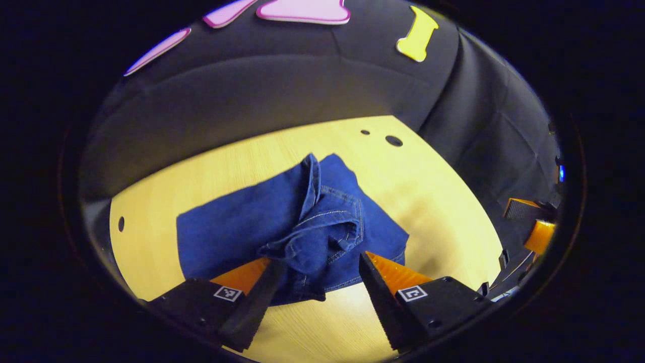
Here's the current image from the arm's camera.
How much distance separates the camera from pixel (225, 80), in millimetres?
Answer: Maybe 178 mm.
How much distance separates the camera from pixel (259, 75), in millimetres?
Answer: Maybe 203 mm.
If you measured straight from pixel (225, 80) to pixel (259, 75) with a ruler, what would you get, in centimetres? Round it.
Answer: About 6 cm.
